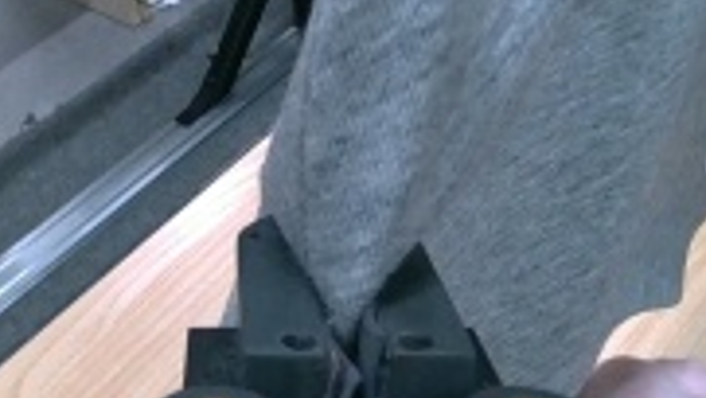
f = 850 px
Prompt: Which is farther out, pixel 278,33 or pixel 360,154?
Response: Pixel 278,33

Prompt: What's the depth to pixel 44,169? In m, please.
Response: 1.40 m

Prompt: Next, the distance between pixel 189,99 and pixel 360,154. In m, please.
Response: 1.48 m

Prompt: I'm checking: pixel 255,130 further than 2 m from the camera?
Response: Nope

Prompt: Compute the depth of pixel 274,99 in camera coordinates. In m, please.
Response: 1.53 m

Prompt: Estimate how far from the lens pixel 189,99 is. In m, please.
Response: 1.53 m

